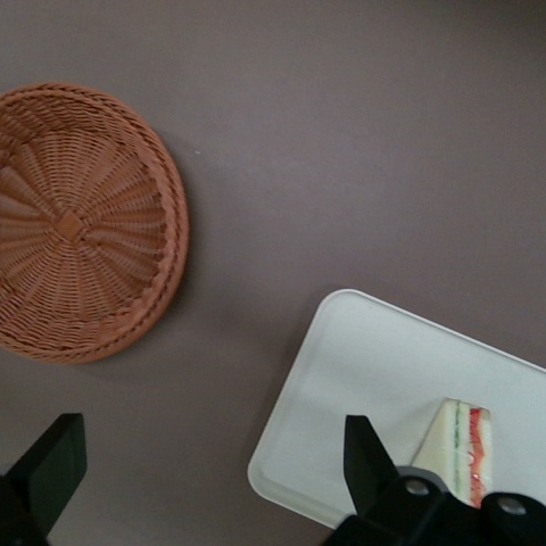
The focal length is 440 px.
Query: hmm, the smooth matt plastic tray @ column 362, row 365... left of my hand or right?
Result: My answer: right.
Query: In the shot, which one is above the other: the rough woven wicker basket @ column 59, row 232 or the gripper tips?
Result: The rough woven wicker basket @ column 59, row 232 appears above the gripper tips in the shot.
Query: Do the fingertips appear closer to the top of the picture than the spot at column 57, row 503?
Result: Yes.
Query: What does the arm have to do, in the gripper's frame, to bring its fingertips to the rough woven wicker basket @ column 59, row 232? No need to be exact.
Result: Move the gripper 0.20 metres left, 0.05 metres up and 0.35 metres forward.
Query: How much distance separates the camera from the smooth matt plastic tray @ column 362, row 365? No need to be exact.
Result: The camera is 0.49 metres from the smooth matt plastic tray @ column 362, row 365.
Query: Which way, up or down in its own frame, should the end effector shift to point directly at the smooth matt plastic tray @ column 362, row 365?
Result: In the gripper's frame, pointing straight at the smooth matt plastic tray @ column 362, row 365 requires the gripper to move down.
